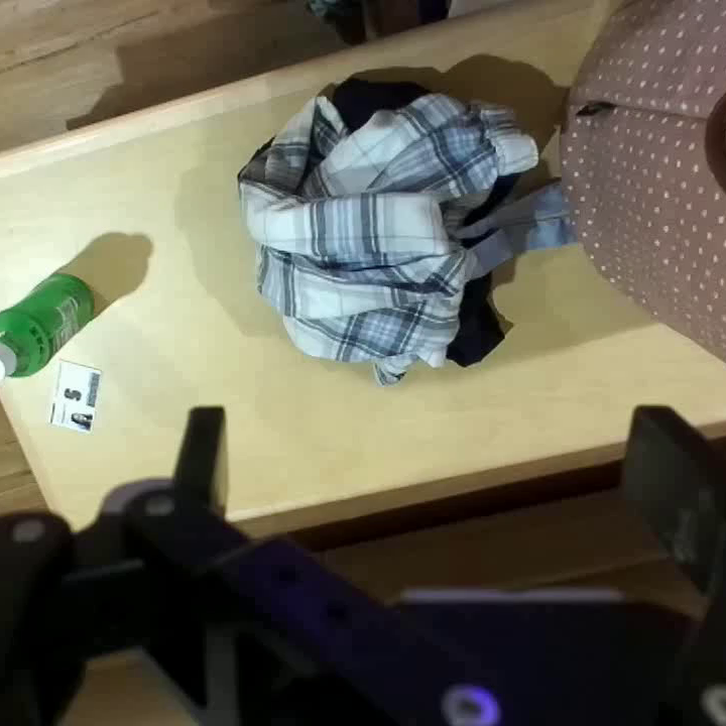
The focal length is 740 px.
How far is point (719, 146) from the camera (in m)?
0.395
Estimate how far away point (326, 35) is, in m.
1.155
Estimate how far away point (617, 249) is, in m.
0.678
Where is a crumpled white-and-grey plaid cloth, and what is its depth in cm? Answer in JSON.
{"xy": [365, 237], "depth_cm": 62.8}
